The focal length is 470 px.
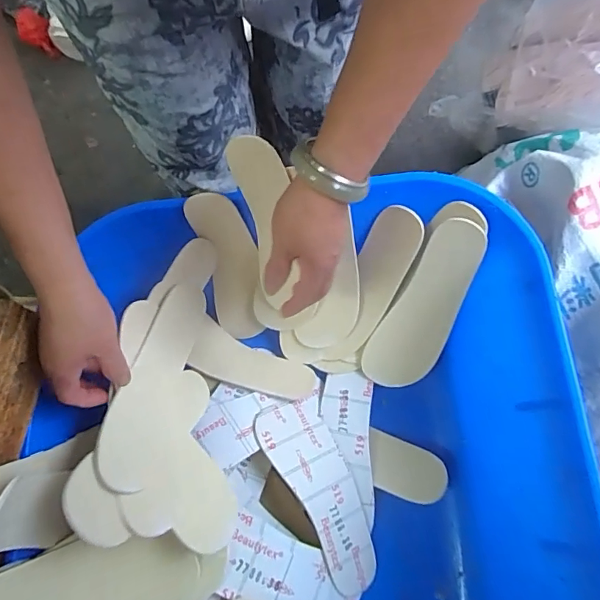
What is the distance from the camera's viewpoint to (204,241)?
1.758ft

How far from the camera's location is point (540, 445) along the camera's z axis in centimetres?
44.4

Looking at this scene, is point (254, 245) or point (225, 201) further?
point (254, 245)

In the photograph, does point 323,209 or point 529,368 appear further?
point 529,368

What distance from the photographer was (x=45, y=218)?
1.160 feet

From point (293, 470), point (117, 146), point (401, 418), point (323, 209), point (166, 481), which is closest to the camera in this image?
point (323, 209)

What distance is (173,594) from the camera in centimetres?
45.5

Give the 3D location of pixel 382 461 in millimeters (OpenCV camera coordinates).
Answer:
(96, 187, 553)

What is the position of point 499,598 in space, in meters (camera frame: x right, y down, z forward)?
(0.198, 0.296, 0.479)

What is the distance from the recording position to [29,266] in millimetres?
363

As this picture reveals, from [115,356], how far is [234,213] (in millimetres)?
193

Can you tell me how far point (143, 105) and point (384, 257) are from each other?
34.9 centimetres

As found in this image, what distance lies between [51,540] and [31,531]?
0.04m

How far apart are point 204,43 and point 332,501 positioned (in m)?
0.53

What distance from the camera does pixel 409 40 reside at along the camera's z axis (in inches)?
11.92

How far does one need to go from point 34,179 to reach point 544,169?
0.56 m

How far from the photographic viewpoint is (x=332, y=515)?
517 mm

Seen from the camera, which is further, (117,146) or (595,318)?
(117,146)

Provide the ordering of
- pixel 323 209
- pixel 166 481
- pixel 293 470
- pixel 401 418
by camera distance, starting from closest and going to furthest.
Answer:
pixel 323 209 → pixel 166 481 → pixel 293 470 → pixel 401 418

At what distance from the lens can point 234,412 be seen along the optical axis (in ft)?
1.80

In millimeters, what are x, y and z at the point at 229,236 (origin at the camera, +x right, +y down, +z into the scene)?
(-81, -73, 532)

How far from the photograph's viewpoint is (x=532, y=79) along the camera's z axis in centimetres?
71.4

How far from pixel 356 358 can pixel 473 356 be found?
0.445 feet
